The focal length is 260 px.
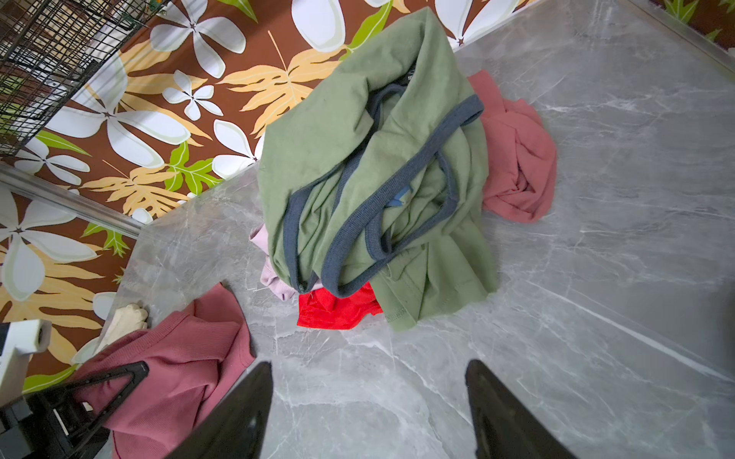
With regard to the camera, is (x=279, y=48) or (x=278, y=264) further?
(x=279, y=48)

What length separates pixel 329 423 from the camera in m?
0.288

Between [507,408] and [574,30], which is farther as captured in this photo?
[574,30]

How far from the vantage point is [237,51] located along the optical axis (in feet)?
1.472

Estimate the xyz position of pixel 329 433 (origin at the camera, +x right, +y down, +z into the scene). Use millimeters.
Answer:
(-41, 212, 284)

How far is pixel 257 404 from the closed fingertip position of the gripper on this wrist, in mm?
36

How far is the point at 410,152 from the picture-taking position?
0.722 feet

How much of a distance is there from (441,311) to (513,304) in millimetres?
71

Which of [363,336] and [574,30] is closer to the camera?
[363,336]

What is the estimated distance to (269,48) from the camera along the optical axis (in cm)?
45.1

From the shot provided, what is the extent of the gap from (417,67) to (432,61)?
1.8 cm

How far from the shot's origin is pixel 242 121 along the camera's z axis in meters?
0.558

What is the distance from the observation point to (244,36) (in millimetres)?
432

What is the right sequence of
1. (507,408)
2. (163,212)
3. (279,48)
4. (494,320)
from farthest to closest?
(163,212)
(279,48)
(494,320)
(507,408)

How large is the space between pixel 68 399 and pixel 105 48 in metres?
0.367

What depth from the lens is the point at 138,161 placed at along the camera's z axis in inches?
24.01

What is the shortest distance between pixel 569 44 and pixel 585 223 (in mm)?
256

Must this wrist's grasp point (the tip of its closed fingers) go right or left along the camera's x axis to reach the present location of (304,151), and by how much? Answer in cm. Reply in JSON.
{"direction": "left", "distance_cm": 5.6}

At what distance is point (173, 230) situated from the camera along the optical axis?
2.156ft

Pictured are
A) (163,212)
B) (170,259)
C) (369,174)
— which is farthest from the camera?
(163,212)

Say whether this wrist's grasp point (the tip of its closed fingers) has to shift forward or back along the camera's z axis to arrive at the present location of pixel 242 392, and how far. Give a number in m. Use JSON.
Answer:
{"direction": "back", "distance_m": 0.017}

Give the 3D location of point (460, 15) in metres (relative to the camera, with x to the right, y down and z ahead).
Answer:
(0.159, -0.340, 0.440)

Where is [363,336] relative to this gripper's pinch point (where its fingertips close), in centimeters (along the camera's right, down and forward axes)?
(-0.3, 7.1, 21.7)

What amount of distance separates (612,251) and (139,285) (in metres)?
0.869

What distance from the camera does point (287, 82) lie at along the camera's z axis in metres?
0.500

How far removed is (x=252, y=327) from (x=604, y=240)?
0.451m

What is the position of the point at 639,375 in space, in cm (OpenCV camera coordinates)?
(21.0, 10.6, 19.8)
